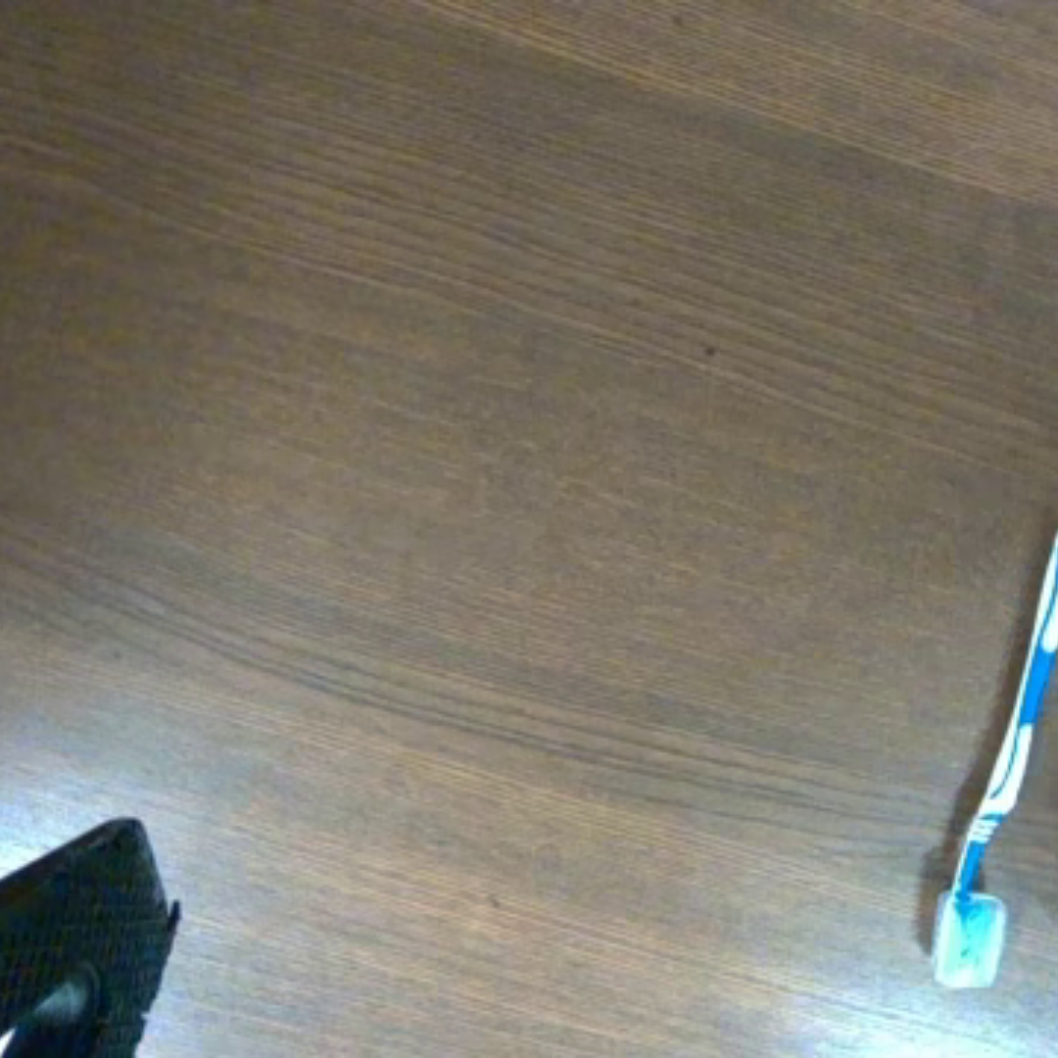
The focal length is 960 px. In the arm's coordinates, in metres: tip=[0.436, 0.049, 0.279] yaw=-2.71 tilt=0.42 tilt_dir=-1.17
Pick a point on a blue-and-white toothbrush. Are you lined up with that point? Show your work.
Blue-and-white toothbrush: pixel (968, 930)
Where the gripper would land: (616, 588)
Gap right in the image ≈ 0.145 m
Gap up in the image ≈ -0.139 m
Image right, in the arm's axes = (cos(yaw), sin(yaw)) = (cos(-2.71), sin(-2.71)) = (-0.908, -0.418)
Image up, in the arm's axes = (-sin(yaw), cos(yaw)) = (0.418, -0.908)
Move = gap right × image right + gap up × image up = 0.145 × (-0.908, -0.418) + (-0.139) × (0.418, -0.908) = (-0.190, 0.066) m
Target = tip + move = (0.436, 0.049) + (-0.190, 0.066) = (0.246, 0.115) m
Distance to move = √((-0.190)² + 0.066²) = 0.201 m
Lined up (within 0.02 m)? 0.201 ≥ 0.02, so no
